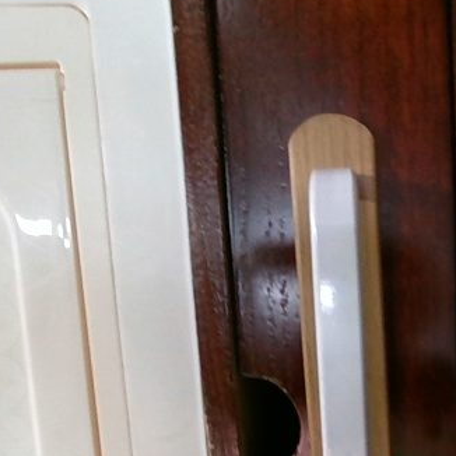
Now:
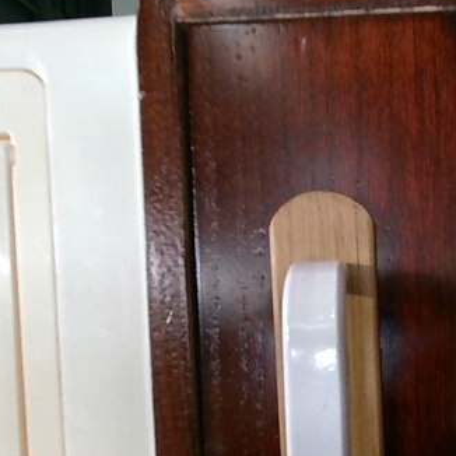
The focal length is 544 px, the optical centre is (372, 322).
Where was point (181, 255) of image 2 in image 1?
[213, 168]
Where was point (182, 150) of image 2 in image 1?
[212, 78]
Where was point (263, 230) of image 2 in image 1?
[282, 146]
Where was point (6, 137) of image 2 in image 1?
[55, 66]
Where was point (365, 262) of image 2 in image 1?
[368, 173]
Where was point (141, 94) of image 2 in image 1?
[175, 28]
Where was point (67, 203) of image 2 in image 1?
[113, 124]
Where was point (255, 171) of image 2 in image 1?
[275, 97]
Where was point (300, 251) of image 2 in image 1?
[314, 164]
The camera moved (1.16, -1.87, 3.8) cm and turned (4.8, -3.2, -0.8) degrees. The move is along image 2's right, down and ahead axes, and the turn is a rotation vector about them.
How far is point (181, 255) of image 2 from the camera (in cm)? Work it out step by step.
Match in image 1: (213, 168)
Lens distortion: small
With the camera's turn undone = (213, 168) rotated by (-4.8, 3.2, 0.8) degrees = (250, 216)
Disparity in x = 250 − 181 = 69 px
Pixels from centre = 250 − 372 = -122 px
Depth = (focal length × move right − pixels from centre × move ahead) ÷ disparity = (544 × 1.16 − (-122) × 3.8) ÷ 69 = (631.04 − (-463.6)) ÷ 69 = 1094.64 ÷ 69 = 15.9 cm
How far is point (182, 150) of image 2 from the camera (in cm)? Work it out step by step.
Match in image 1: (212, 78)
Lens distortion: small
With the camera's turn undone = (212, 78) rotated by (-4.8, 3.2, 0.8) degrees = (252, 132)
Disparity in x = 252 − 182 = 70 px
Pixels from centre = 252 − 372 = -120 px
Depth = (focal length × move right − pixels from centre × move ahead) ÷ disparity = (544 × 1.16 − (-120) × 3.8) ÷ 70 = (631.04 − (-456)) ÷ 70 = 1087.04 ÷ 70 = 15.5 cm
